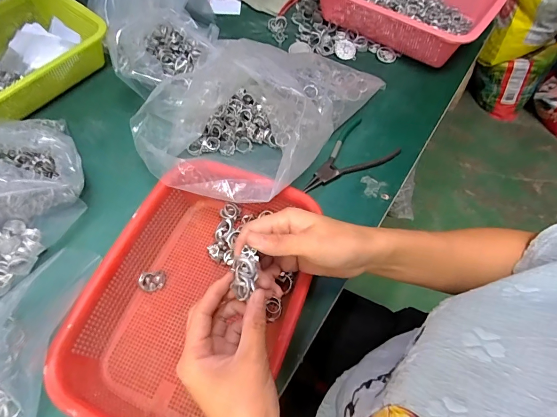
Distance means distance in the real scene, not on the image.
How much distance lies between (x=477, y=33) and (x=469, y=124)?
1192mm

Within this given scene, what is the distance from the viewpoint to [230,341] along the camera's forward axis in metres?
0.296

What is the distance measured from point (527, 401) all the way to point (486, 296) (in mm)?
75

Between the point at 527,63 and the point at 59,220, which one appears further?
the point at 527,63

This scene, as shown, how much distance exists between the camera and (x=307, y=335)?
0.405 meters

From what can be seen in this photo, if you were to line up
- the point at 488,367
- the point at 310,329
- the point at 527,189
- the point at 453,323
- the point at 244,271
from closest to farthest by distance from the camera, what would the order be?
the point at 488,367 < the point at 453,323 < the point at 244,271 < the point at 310,329 < the point at 527,189

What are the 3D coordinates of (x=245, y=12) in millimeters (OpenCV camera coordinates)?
(-66, -387, 696)

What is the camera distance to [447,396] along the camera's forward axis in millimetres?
211

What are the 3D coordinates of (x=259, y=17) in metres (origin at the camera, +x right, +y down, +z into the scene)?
(-0.036, -0.370, 0.681)

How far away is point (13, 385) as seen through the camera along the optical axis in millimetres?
371

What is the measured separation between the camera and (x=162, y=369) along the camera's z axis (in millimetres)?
387

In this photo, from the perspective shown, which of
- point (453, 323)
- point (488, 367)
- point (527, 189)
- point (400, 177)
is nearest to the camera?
point (488, 367)

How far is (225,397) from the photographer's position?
0.237 m

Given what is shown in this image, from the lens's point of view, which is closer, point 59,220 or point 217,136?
point 59,220

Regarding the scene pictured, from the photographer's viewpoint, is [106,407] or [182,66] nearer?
[106,407]

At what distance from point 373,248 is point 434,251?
0.073 m

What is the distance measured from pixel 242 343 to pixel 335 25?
610mm

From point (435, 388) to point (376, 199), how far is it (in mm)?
304

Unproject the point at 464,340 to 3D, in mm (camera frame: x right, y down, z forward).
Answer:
(120, 86, 228)

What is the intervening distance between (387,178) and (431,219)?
0.928 m

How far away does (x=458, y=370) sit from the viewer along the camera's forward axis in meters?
0.217

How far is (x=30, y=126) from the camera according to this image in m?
0.486

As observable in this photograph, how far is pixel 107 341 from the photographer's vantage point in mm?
396
